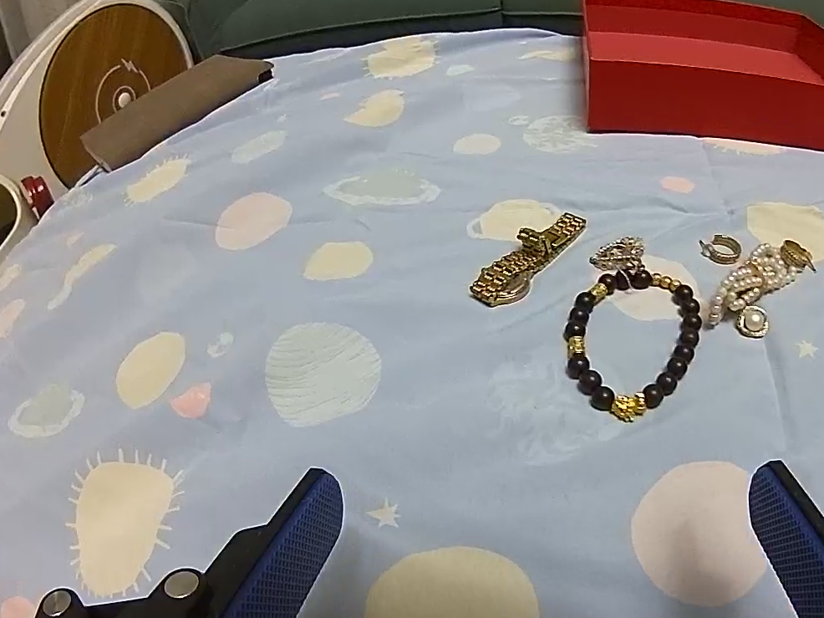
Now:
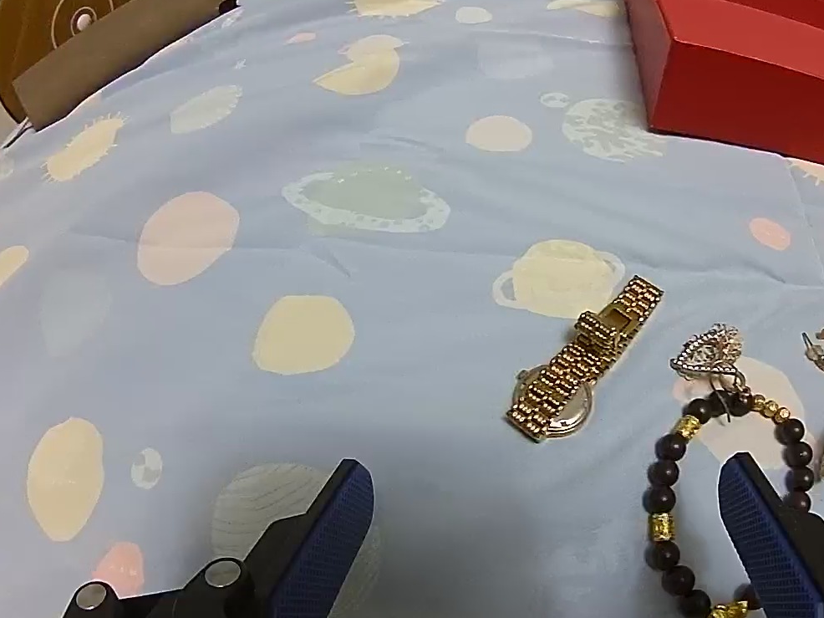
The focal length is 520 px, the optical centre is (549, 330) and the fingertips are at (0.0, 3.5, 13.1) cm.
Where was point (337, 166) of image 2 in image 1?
[362, 172]
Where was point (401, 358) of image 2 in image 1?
[403, 268]
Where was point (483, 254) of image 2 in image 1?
[462, 212]
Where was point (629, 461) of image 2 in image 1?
[556, 311]
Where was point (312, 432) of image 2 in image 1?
[341, 307]
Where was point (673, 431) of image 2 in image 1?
[585, 291]
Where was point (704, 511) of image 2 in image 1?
[612, 345]
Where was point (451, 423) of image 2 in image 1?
[433, 298]
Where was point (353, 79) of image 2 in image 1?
[370, 116]
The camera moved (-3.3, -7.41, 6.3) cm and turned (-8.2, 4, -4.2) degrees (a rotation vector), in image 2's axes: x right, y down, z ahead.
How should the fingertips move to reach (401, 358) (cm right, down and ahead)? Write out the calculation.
Same point in image 1: (403, 268)
Lens distortion: small
With the camera's turn undone = (403, 268) rotated by (8.2, -4, 4.2) degrees = (366, 176)
Shift in y = 176 - 358 = -182 px
Pixels from centre = 176 - 330 = -154 px
Depth = (focal length * move down - pixels from centre * move ahead) / shift = (520 * (-7.41) - (-154) * 6.3) / (-182) = (-3853.2 - (-970.2)) / (-182) = -2883 / (-182) = 15.8 cm
Right of the camera = (x - centre x) * depth / focal length = (401 - 549) * 15.8 / 520 = -4.5 cm
Down from the camera = (y - centre y) * depth / focal length = (358 - 330) * 15.8 / 520 = 0.9 cm
Offset = (right, down, depth) - fingertips = (-4.5, 0.9, 15.8) - (0.0, 3.5, 13.1) = (-4.5, -2.6, 2.7) cm
If I closed now, would that point be between the fingertips? no
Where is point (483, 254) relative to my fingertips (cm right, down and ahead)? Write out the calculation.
Same point in image 1: (462, 212)
Lens distortion: small
With the camera's turn undone = (462, 212) rotated by (8.2, -4, 4.2) degrees = (432, 120)
Shift in y = 120 - 254 = -134 px
Pixels from centre = 120 - 330 = -210 px
Depth = (focal length * move down - pixels from centre * move ahead) / shift = (520 * (-7.41) - (-210) * 6.3) / (-134) = (-3853.2 - (-1323)) / (-134) = -2530.2 / (-134) = 18.9 cm
Right of the camera = (x - centre x) * depth / focal length = (483 - 549) * 18.9 / 520 = -2.4 cm
Down from the camera = (y - centre y) * depth / focal length = (254 - 330) * 18.9 / 520 = -2.8 cm
Offset = (right, down, depth) - fingertips = (-2.4, -2.8, 18.9) - (0.0, 3.5, 13.1) = (-2.4, -6.3, 5.8) cm
If I closed now, would that point be between the fingertips? no
